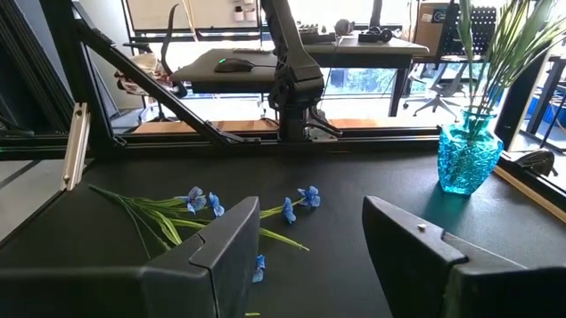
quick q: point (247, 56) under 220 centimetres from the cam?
Yes
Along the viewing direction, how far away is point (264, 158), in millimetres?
The depth is 555 millimetres.
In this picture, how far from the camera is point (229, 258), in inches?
Roughly 2.7 inches from the viewpoint.
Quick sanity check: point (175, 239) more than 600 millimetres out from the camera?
No
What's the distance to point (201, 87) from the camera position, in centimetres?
It's about 94.5 centimetres away.
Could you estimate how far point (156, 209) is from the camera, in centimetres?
Looks like 37.3 centimetres.
